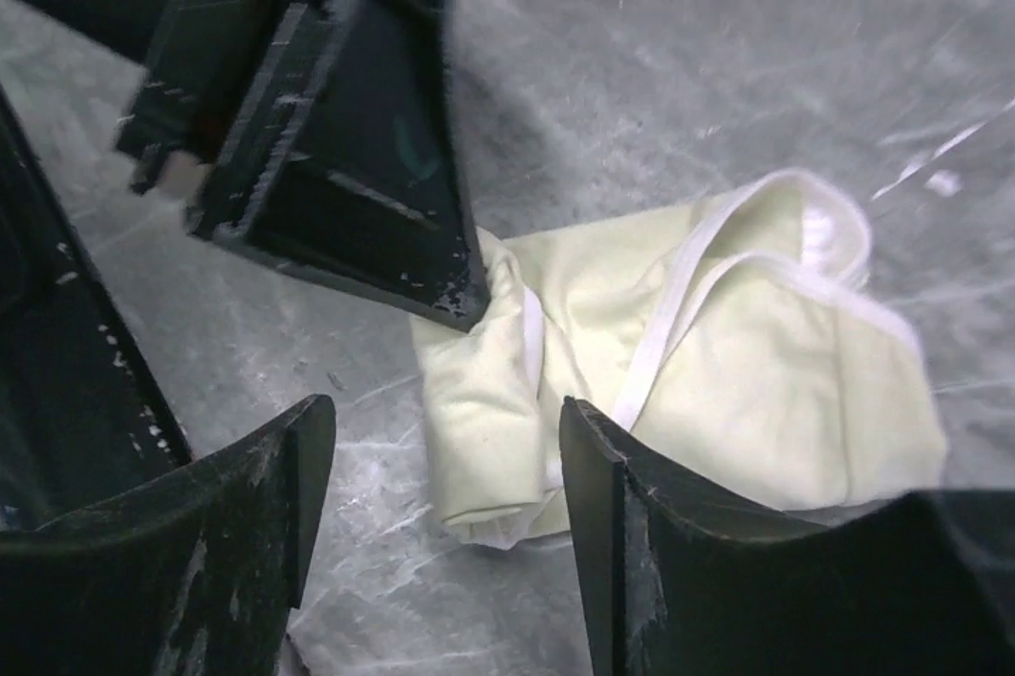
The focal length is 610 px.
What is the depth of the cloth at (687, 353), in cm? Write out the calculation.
Real span ≈ 14.1 cm
Opposite edges: (423, 387), (909, 325)
Span in pixels = sqrt((909 - 423)^2 + (387 - 325)^2) = 490 px
Depth = focal length * real span / span in pixels = 610 * 14.1 / 490 = 17.6 cm
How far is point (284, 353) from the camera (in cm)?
21.1
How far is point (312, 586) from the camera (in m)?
0.20
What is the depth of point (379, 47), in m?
0.13
